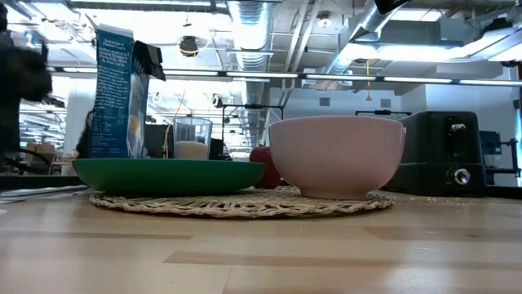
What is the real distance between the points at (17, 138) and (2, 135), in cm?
1.4
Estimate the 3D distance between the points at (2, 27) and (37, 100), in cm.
29.4
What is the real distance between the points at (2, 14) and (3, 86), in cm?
35.2
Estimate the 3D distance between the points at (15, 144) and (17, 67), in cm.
9.1
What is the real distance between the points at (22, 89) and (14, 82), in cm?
1.0
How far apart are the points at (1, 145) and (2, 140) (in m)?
0.005
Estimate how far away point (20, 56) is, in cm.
27.3
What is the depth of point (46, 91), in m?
0.368
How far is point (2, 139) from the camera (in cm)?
29.2
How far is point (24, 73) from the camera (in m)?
0.340
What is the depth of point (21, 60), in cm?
27.3
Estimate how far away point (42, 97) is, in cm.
37.5
